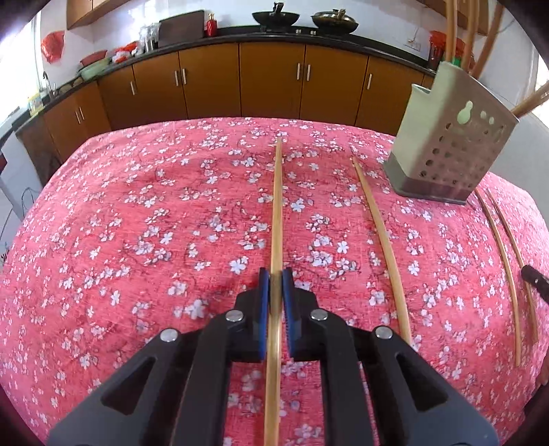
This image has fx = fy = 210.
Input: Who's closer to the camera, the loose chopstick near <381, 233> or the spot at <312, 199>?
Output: the loose chopstick near <381, 233>
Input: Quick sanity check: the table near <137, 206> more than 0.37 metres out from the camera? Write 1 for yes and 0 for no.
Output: 0
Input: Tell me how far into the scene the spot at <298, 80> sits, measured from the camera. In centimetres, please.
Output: 106.0 centimetres
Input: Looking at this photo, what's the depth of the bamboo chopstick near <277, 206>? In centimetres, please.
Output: 16.5 centimetres
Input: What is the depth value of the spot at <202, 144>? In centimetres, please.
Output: 23.0 centimetres
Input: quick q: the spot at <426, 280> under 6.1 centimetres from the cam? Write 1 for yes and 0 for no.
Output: 0
